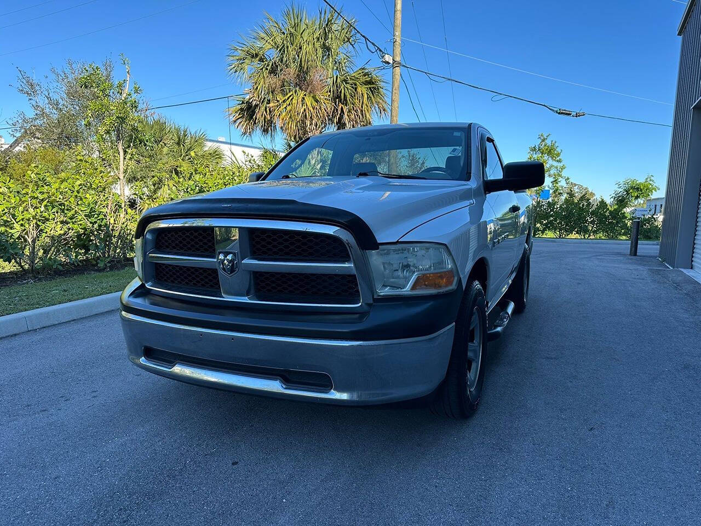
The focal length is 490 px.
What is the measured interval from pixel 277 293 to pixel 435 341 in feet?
2.42

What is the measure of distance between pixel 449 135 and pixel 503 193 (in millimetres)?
686

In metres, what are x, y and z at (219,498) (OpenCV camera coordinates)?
(-0.56, 1.01, 2.11)

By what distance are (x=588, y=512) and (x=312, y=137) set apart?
3.37m

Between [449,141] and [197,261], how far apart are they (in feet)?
6.94

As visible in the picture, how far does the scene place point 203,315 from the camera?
2277 mm

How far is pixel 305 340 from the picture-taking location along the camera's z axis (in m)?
2.04

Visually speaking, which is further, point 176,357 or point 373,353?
point 176,357

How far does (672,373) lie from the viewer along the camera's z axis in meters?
3.58

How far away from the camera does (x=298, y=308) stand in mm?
2143

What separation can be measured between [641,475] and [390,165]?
236cm

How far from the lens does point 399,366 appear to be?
208cm

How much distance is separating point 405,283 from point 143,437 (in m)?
1.69

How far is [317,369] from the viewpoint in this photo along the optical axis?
2.07m

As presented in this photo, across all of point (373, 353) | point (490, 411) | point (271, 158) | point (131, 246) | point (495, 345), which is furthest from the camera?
point (271, 158)

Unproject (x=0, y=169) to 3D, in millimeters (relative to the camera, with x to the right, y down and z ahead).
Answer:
(-13907, -3730, 19406)

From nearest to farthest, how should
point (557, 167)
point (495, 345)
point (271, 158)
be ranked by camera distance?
1. point (495, 345)
2. point (271, 158)
3. point (557, 167)

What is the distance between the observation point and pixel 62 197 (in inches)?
276

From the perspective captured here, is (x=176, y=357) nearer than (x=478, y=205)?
Yes

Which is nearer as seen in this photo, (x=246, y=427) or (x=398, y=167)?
(x=246, y=427)

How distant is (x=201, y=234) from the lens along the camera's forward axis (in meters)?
2.37

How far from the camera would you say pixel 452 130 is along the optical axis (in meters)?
3.69

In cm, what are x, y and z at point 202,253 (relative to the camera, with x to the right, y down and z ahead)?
(-72, -4, 237)
